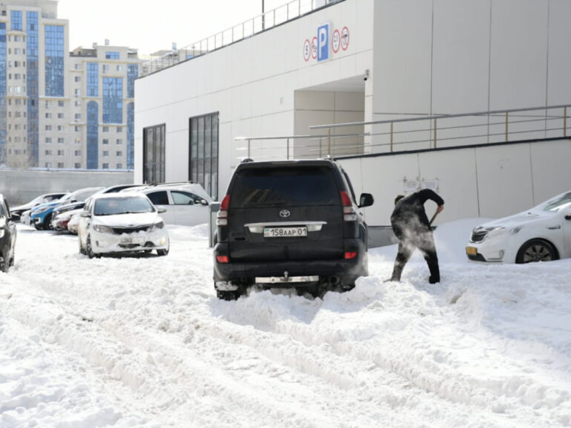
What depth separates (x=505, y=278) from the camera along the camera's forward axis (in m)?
11.9

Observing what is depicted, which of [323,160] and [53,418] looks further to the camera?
[323,160]

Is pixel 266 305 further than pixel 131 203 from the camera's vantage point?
No

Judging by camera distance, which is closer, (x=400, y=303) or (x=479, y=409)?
(x=479, y=409)

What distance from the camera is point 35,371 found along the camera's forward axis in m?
6.85

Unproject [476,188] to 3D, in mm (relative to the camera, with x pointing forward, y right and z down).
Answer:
(21817, 4923, -660)

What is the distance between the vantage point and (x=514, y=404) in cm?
584

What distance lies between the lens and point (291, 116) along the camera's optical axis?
1317 inches

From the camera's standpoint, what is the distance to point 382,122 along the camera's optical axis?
79.4 ft

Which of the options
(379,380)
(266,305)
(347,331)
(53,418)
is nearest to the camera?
(53,418)

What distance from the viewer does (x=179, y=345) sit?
8.14 meters

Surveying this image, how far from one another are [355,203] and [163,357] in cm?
413

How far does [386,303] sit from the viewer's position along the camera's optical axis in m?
10.2

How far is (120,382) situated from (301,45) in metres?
27.2

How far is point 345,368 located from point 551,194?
14.8 m

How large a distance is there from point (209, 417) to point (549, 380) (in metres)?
2.68

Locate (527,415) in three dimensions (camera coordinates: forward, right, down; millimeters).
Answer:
(5564, 1585, 1322)

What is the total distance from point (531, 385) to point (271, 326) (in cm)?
361

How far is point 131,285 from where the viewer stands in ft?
41.1

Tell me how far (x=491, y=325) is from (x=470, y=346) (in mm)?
1206

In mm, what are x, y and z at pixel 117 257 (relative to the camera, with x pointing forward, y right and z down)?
(20151, -4021, 1043)

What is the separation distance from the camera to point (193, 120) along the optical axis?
141ft

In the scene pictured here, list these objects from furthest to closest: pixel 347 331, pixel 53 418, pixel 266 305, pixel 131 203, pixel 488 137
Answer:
pixel 488 137
pixel 131 203
pixel 266 305
pixel 347 331
pixel 53 418
